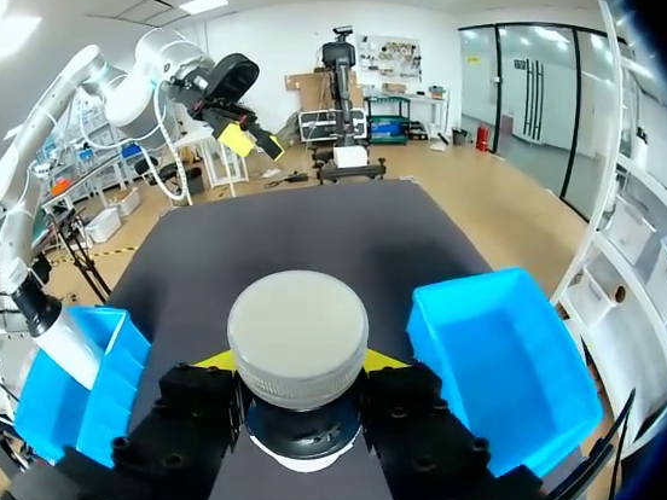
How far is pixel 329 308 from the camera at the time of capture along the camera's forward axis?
0.078 meters

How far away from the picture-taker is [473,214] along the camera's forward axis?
1998 millimetres

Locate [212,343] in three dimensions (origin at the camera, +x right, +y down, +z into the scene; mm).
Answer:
(-153, 120, 284)

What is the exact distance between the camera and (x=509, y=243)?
5.449 ft

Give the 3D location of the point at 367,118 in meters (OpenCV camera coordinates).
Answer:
(0.554, -1.993, 3.514)

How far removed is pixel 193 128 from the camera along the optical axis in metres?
3.368

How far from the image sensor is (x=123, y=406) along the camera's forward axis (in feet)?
0.575

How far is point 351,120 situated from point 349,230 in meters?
2.197

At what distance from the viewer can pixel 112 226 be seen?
6.762 feet

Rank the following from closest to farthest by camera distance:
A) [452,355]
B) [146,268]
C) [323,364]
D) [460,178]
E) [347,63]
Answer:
[323,364]
[452,355]
[146,268]
[347,63]
[460,178]

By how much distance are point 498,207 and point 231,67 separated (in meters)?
2.527

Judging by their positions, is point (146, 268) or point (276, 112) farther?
point (276, 112)

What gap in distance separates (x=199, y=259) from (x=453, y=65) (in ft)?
16.985

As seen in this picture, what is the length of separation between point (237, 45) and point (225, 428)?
456.5cm

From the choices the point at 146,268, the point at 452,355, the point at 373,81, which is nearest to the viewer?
the point at 452,355

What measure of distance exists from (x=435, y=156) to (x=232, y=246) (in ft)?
11.291

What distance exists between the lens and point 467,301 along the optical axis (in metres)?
0.272

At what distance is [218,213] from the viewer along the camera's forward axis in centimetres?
55.0

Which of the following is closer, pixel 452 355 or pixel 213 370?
pixel 213 370

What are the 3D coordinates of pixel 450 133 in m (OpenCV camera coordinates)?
(2.197, -2.156, 4.046)

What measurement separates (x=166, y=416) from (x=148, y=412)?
0.256 m

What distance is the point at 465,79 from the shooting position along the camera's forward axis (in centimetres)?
349.8

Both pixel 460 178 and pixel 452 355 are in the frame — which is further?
pixel 460 178
